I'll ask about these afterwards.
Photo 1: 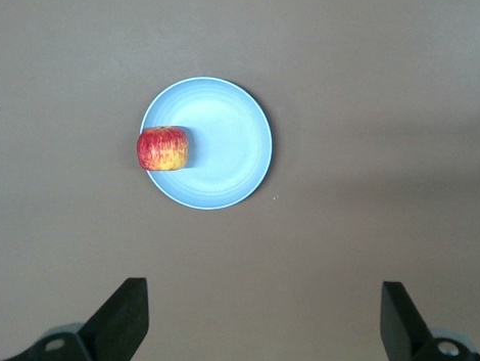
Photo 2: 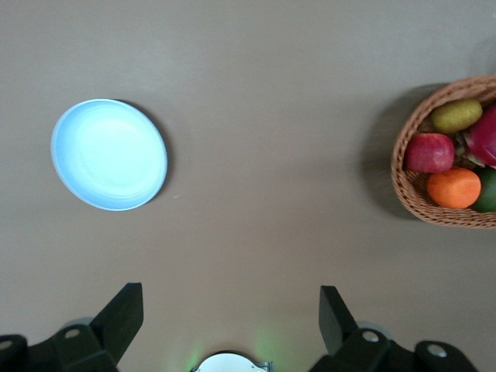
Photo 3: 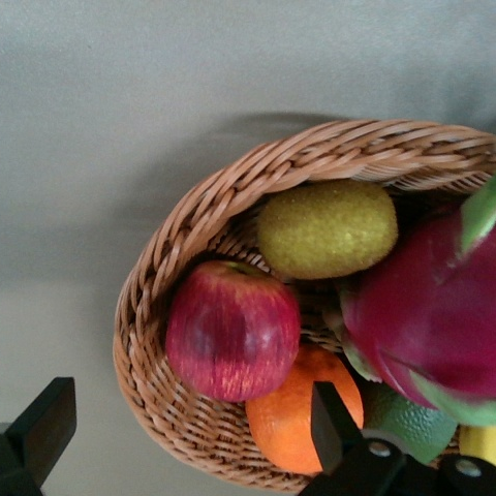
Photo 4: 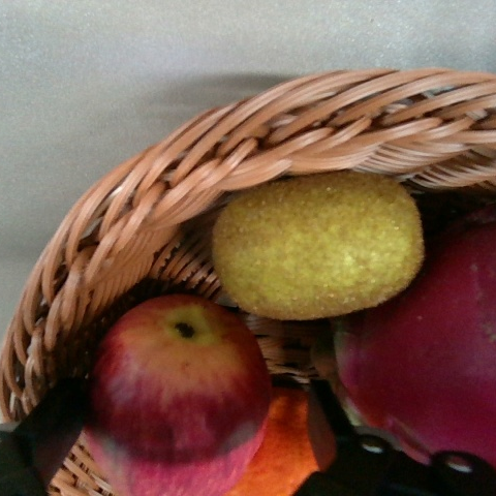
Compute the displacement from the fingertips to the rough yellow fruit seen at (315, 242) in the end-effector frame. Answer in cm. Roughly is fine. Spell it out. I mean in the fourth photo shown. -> Right: four centimetres, up: seven centimetres, back: five centimetres
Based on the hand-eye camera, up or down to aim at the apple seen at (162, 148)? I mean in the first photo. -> Up
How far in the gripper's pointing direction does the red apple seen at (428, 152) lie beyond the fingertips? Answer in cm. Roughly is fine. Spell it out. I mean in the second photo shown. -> Thirty centimetres
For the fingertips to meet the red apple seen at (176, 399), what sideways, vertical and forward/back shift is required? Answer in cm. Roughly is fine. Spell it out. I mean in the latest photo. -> Left: zero centimetres, up: two centimetres, back: four centimetres
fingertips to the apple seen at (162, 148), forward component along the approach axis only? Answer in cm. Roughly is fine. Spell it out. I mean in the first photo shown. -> Thirty-nine centimetres
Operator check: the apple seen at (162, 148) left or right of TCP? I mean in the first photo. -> Left
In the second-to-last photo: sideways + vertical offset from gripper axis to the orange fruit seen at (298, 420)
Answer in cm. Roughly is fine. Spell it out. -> Right: five centimetres, down: four centimetres
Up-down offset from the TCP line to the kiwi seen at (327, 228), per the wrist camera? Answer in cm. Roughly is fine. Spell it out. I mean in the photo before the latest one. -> Up: seven centimetres
